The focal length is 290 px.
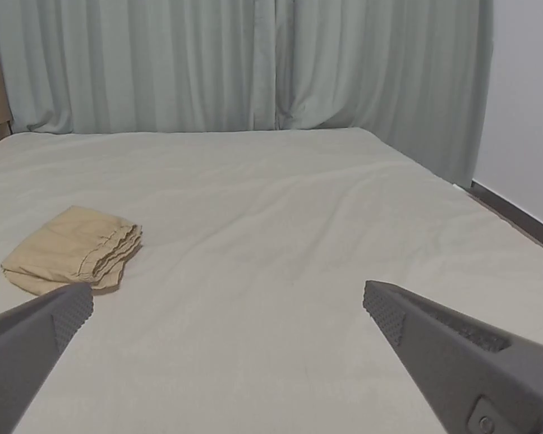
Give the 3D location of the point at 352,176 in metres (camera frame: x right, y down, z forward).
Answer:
(0.270, -0.126, 0.957)

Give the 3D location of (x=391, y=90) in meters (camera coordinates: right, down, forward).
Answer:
(0.669, -0.644, 1.434)

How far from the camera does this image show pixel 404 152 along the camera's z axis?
1.62 m

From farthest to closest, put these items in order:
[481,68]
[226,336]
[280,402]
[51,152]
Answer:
[481,68] > [51,152] > [226,336] > [280,402]

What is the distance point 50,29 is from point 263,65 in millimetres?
1123

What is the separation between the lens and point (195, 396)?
1.133 ft

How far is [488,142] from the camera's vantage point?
4.972ft

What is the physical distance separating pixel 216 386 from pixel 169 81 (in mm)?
1315

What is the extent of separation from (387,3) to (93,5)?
1.47 metres

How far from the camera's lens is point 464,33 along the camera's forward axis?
126.0cm

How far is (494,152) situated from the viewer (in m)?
1.48

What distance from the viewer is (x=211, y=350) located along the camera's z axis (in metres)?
0.40

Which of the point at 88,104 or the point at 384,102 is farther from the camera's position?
the point at 384,102

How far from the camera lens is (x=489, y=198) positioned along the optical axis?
1571 mm

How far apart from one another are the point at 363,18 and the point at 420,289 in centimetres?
127.9

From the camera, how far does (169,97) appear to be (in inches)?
50.94

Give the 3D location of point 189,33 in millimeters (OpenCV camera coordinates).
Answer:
(-366, -832, 1125)

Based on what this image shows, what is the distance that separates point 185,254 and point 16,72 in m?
1.44

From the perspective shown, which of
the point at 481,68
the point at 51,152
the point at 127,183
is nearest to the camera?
the point at 127,183

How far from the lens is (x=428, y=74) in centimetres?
139.2

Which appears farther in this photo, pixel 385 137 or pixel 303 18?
pixel 385 137

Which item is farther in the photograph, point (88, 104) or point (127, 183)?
point (88, 104)

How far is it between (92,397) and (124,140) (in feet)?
3.85
